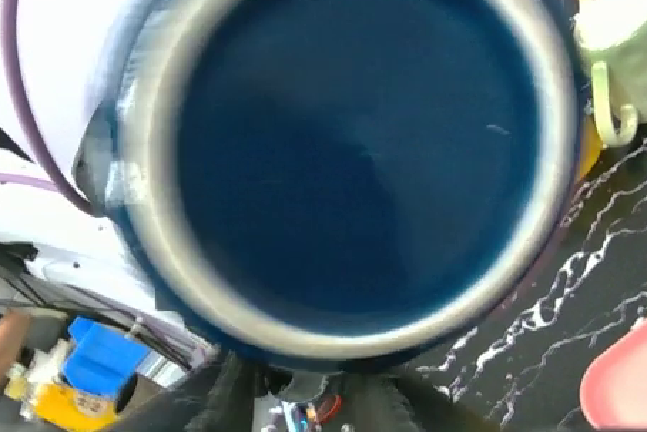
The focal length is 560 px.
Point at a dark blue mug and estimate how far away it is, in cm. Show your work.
Pixel: (342, 106)
Edge pixels: (113, 140), (579, 140)
Size in pixels = 579 - 113 = 466 px
Physical size ≈ 7.1 cm
Depth = focal length * physical size / size in pixels = 560 * 7.1 / 466 = 8.5 cm
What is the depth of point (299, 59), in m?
0.086
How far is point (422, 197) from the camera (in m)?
0.091
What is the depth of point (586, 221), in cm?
47.7
